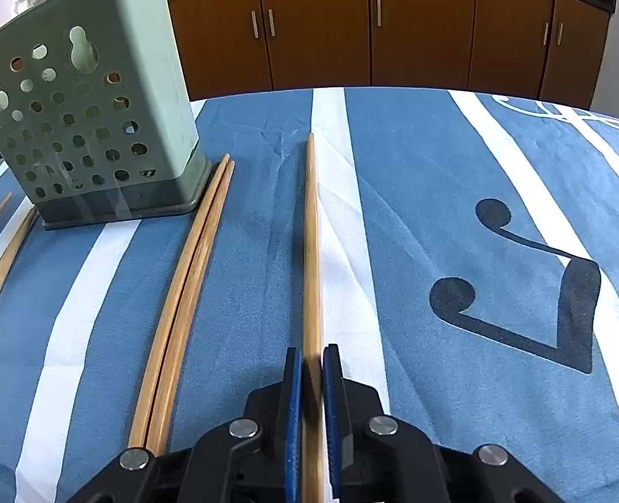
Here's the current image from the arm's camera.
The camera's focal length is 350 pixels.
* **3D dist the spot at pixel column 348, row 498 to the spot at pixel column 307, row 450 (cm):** 4.5
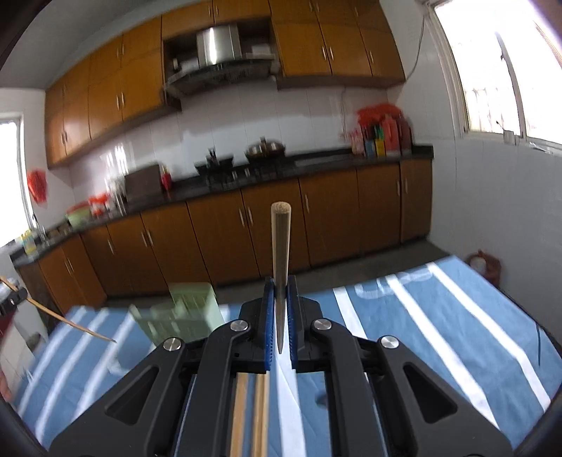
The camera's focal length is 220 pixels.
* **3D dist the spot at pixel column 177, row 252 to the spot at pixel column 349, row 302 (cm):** 135.6
